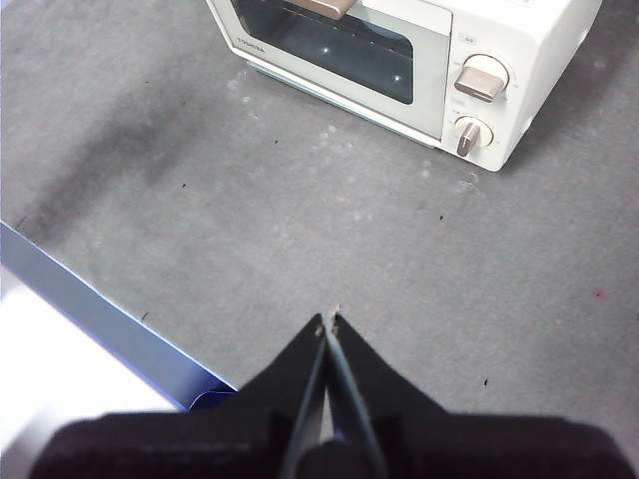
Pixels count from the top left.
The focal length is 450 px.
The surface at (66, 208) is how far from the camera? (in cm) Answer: I'd estimate 55.6 centimetres.
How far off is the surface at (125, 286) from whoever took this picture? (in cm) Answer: The depth is 50.1 centimetres.
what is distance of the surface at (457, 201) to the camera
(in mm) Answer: Its depth is about 475 millimetres.
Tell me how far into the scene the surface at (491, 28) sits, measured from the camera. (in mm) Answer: It's roughly 306 millimetres from the lens.
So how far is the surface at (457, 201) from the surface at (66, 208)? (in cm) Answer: It comes to 46.5 centimetres.
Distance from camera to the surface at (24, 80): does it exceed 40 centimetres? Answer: Yes
